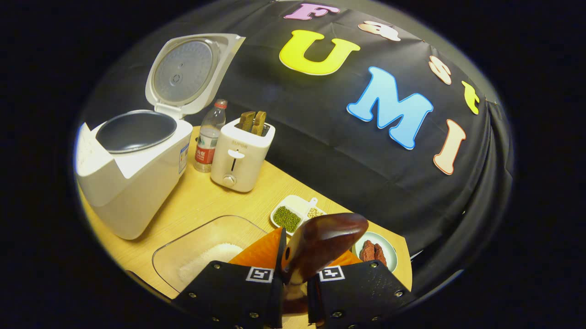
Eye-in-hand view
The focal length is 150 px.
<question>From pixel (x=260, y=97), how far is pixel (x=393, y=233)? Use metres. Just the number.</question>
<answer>0.881</answer>
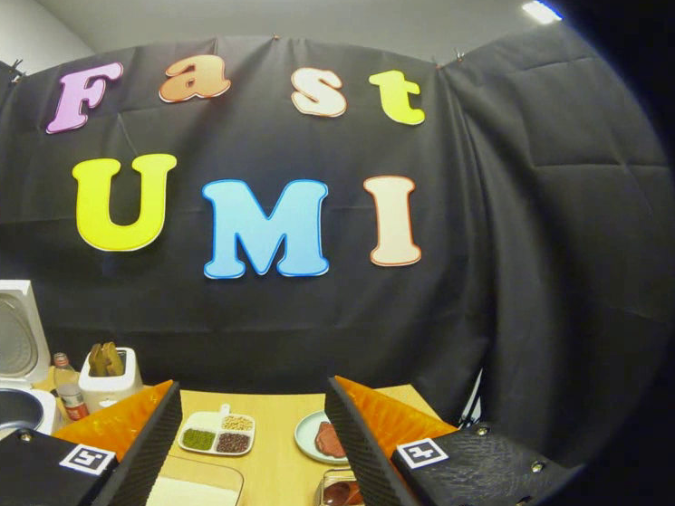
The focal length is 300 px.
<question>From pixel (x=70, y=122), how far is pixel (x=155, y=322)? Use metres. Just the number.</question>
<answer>0.810</answer>
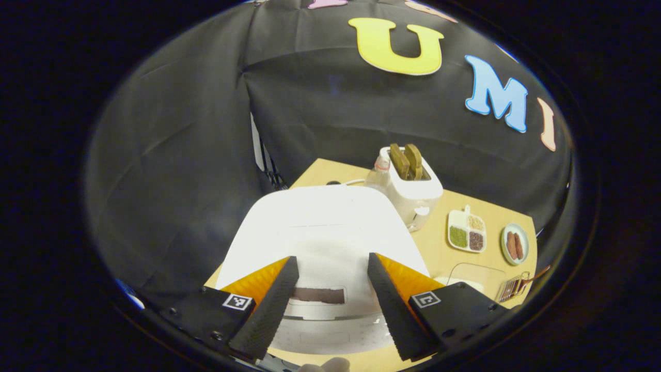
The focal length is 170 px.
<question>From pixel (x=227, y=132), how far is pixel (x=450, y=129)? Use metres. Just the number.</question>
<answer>0.936</answer>
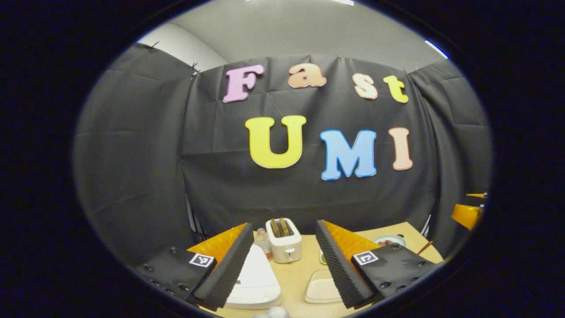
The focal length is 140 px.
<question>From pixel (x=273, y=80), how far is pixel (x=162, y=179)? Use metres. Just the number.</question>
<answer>1.046</answer>
